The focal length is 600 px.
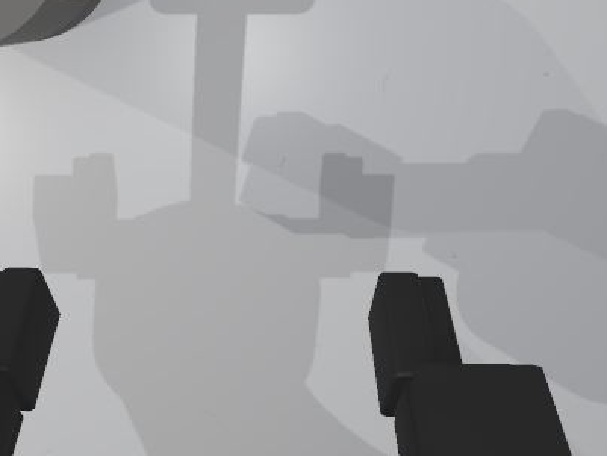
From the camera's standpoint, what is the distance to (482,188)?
21.0cm

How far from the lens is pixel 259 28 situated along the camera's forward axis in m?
0.184

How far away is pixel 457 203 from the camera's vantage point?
211mm

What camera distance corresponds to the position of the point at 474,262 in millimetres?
220

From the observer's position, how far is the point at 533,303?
0.228 meters

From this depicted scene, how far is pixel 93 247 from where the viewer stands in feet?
0.664

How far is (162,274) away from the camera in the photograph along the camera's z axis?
0.209 m

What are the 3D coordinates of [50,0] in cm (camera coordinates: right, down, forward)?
(-5.7, -5.1, 12.9)

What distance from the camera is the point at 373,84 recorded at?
19.4 centimetres

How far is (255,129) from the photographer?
0.638 ft
